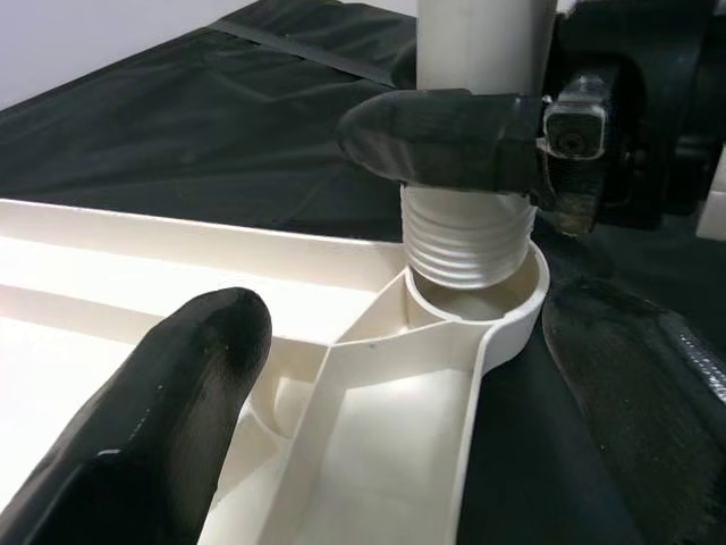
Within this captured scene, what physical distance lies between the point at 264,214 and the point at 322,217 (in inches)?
1.74

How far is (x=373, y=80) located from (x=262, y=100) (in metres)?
0.117

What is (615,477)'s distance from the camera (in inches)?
2.89

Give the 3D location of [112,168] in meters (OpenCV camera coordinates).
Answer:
(-0.219, -0.091, 0.393)

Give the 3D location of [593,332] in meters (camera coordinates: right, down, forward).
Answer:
(0.040, 0.010, 0.080)

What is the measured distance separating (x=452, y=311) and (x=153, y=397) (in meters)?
0.165

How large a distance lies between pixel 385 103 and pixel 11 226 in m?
0.309

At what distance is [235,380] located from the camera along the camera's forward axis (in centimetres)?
7.9

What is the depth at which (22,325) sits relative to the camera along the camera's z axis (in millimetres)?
254

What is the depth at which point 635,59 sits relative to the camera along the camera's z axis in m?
0.096

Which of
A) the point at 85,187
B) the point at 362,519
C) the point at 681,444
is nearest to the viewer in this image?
the point at 681,444

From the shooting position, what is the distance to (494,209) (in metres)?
0.158

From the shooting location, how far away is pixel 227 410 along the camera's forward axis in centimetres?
7.6

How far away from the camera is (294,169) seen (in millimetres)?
370

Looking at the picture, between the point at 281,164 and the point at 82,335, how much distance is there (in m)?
0.199

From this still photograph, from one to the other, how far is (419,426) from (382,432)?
0.015m

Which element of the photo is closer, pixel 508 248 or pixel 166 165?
pixel 508 248

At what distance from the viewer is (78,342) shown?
24.3cm

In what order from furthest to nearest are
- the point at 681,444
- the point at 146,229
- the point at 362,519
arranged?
the point at 146,229 > the point at 362,519 > the point at 681,444

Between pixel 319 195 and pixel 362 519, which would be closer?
pixel 362 519

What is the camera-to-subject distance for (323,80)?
19.36 inches

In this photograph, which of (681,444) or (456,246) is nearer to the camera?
(681,444)

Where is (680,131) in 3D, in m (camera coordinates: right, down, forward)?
(0.068, -0.031, 0.098)
